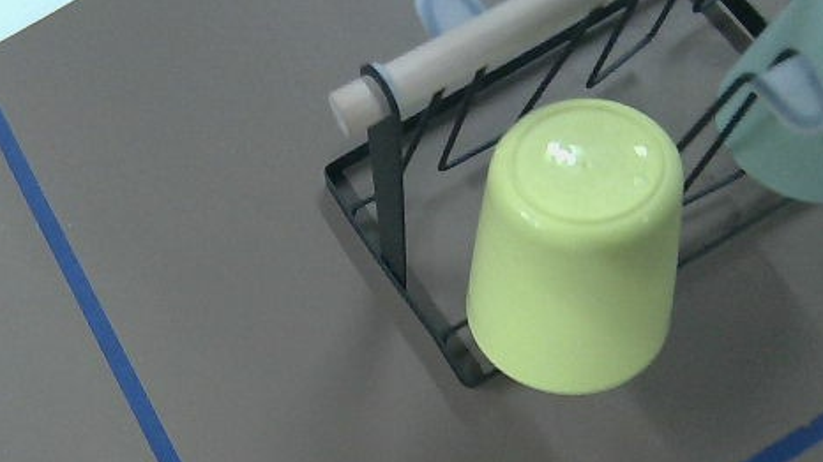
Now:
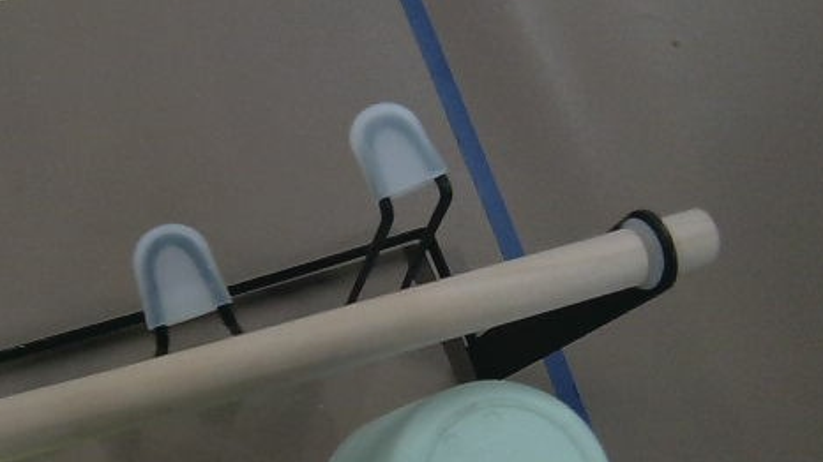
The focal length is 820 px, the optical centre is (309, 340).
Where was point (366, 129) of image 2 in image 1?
out of view
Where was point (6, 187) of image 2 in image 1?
[336, 18]
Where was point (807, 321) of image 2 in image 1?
out of view
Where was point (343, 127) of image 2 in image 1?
out of view
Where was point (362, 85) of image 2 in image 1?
out of view
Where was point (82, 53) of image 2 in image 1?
out of view
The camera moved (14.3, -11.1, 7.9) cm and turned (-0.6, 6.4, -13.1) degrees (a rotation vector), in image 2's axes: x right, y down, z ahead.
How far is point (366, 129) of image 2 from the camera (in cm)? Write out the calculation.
Match in image 1: out of view, so can't triangulate
Depth ≈ 21.4 cm
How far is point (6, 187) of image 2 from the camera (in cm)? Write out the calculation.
Match in image 1: (336, 18)
Lens distortion: small
With the camera's turn undone = (336, 18) rotated by (0.6, -6.4, 13.1) degrees = (319, 13)
Shift in x = 319 − 6 = 313 px
Pixels from centre = 319 − 309 = 10 px
Depth = (focal length × move right − pixels from centre × move ahead) / shift = (820 × 14.3 − 10 × 7.9) / 313 = (11726 − 79) / 313 = 11647 / 313 = 37.2 cm
